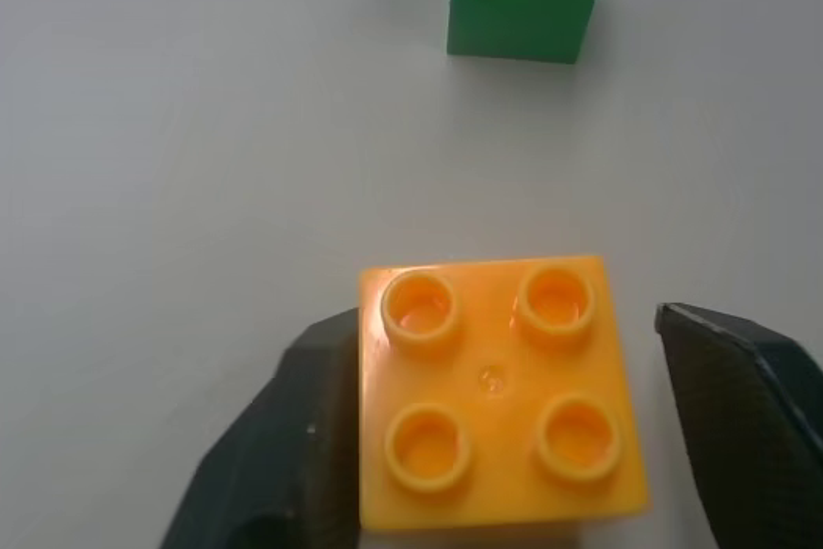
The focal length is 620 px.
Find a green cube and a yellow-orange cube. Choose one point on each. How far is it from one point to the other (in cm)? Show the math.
Green cube: pixel (493, 22), depth ≈ 13.7 cm
Yellow-orange cube: pixel (496, 422), depth ≈ 7.6 cm
Difference across the image ≈ 7.5 cm
Depth difference = 13.7 - 7.6 = 6.1 cm
Total distance = sqrt(difference across the image^2 + depth difference^2) = sqrt(7.5^2 + 6.1^2) = 9.7 cm
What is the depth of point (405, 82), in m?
0.139
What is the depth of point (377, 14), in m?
0.148
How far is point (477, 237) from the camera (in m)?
0.121
